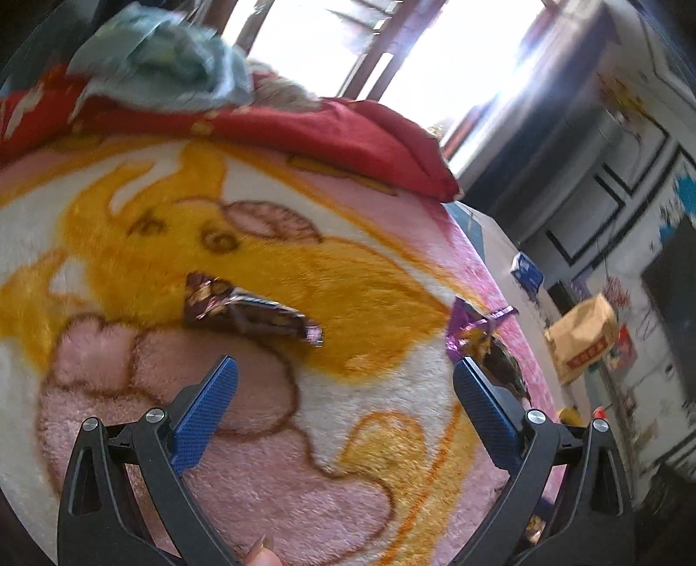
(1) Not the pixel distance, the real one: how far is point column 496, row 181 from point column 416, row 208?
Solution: 173.4 centimetres
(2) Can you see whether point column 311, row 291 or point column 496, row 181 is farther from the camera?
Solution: Point column 496, row 181
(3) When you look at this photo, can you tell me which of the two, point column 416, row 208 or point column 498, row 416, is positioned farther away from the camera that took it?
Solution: Point column 416, row 208
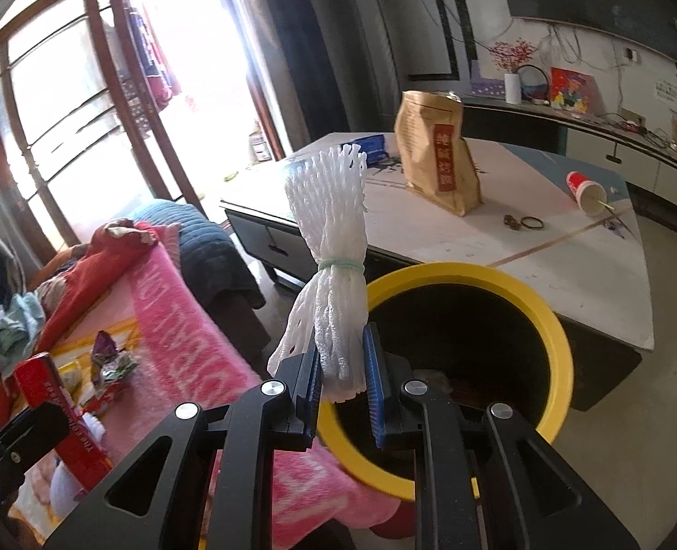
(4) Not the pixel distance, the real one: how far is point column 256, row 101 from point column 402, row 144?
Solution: 153.1 centimetres
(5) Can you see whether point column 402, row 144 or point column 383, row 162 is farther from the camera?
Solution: Point column 383, row 162
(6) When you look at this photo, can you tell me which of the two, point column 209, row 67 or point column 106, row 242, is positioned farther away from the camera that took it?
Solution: Point column 209, row 67
